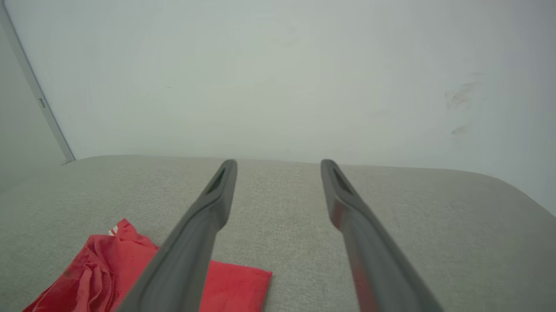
pixel x=150, y=219 depth estimate: 13 inches
pixel x=247, y=217 z distance from camera: 12 inches
pixel x=350, y=80 distance to camera: 22 inches
pixel x=56, y=91 depth (from camera): 32 inches
estimated depth of pixel x=336, y=265: 9 inches
line length pixel x=350, y=80 to pixel x=56, y=91: 43 inches
distance from camera to pixel x=229, y=272: 9 inches
